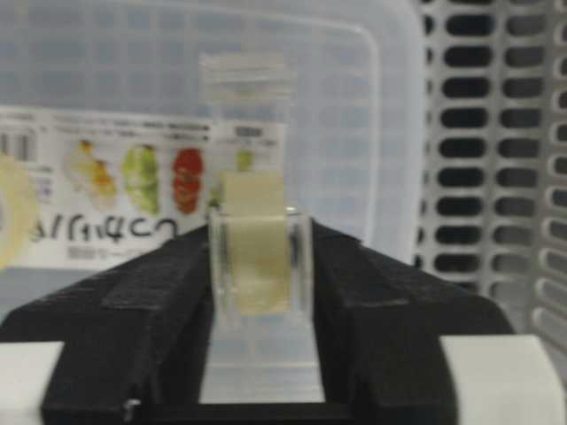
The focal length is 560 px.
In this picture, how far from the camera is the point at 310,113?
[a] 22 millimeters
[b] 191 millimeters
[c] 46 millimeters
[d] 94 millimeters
[b] 191 millimeters

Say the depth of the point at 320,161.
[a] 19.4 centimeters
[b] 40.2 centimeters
[a] 19.4 centimeters

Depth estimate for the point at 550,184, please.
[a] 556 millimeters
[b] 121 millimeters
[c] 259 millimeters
[c] 259 millimeters

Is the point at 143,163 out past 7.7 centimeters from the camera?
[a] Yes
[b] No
[a] Yes

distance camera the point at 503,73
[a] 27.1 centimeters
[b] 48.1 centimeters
[a] 27.1 centimeters

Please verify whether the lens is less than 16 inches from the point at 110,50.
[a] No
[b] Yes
[b] Yes

